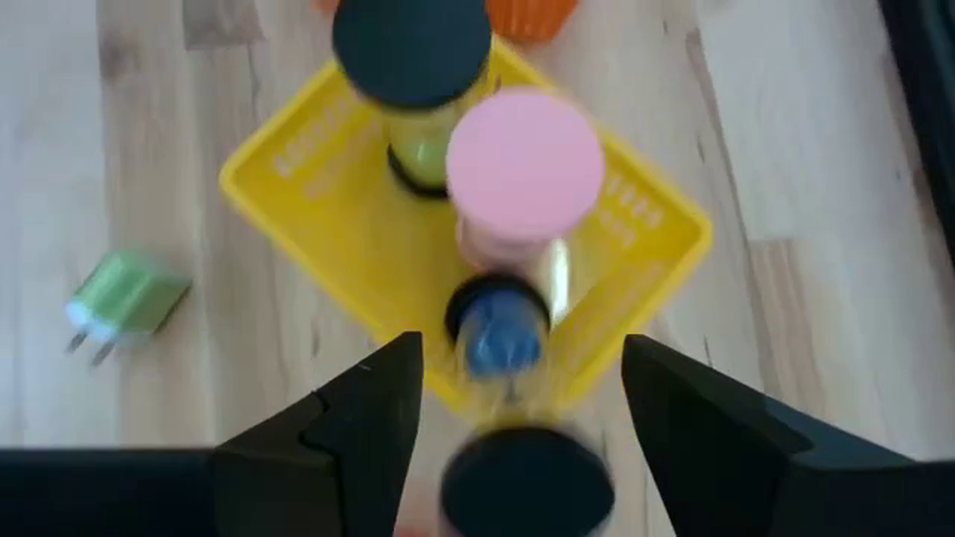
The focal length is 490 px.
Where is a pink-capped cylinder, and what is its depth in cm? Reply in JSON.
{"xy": [525, 154], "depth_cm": 13.4}
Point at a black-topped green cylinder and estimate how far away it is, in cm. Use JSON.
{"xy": [412, 44], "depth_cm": 13.9}
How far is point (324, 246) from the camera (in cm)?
21.3
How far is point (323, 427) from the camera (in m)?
0.064
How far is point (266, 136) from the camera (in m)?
0.181
